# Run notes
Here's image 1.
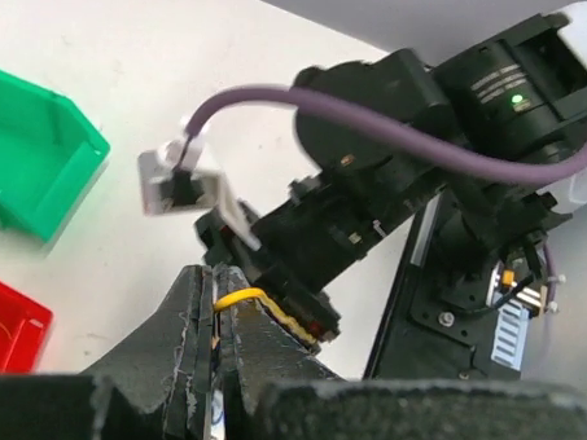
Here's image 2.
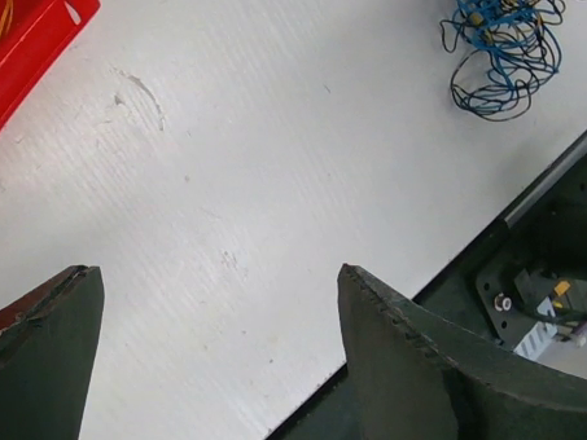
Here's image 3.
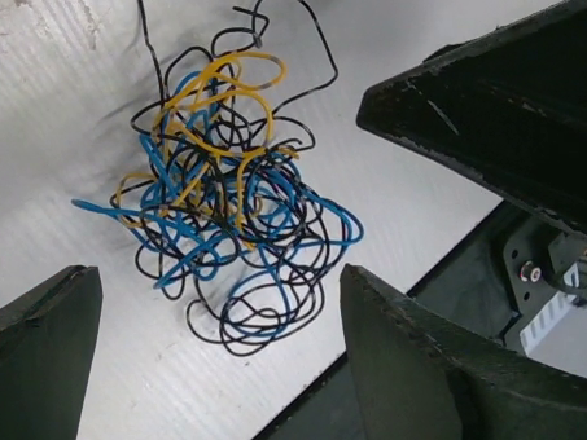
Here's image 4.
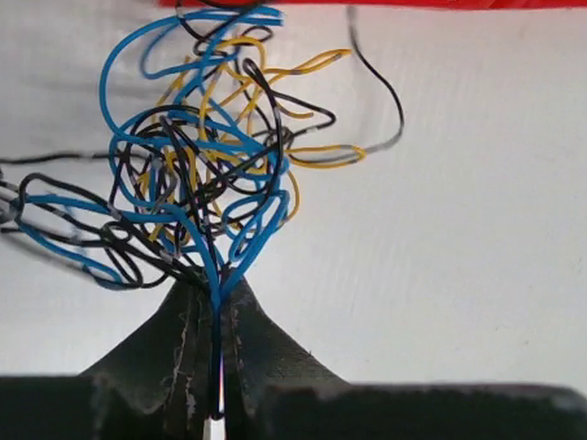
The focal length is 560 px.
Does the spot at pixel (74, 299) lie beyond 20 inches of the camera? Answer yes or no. No
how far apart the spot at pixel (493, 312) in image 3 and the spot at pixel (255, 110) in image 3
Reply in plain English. As the crow flies, the spot at pixel (493, 312) in image 3 to the spot at pixel (255, 110) in image 3 is 9 inches.
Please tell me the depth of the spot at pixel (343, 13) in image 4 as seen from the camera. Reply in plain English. From where the picture was taken, the spot at pixel (343, 13) in image 4 is about 9 inches away.
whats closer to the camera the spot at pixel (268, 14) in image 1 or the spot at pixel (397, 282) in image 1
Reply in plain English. When the spot at pixel (268, 14) in image 1 and the spot at pixel (397, 282) in image 1 are compared by distance to the camera, the closer is the spot at pixel (397, 282) in image 1.
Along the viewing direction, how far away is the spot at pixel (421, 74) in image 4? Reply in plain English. From where the picture was taken, the spot at pixel (421, 74) in image 4 is about 10 inches away.
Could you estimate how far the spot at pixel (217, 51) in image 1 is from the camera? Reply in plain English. From where the picture was taken, the spot at pixel (217, 51) in image 1 is about 27 inches away.
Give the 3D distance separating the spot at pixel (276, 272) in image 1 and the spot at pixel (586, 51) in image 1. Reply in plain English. Taking depth into account, the spot at pixel (276, 272) in image 1 and the spot at pixel (586, 51) in image 1 are 8 inches apart.
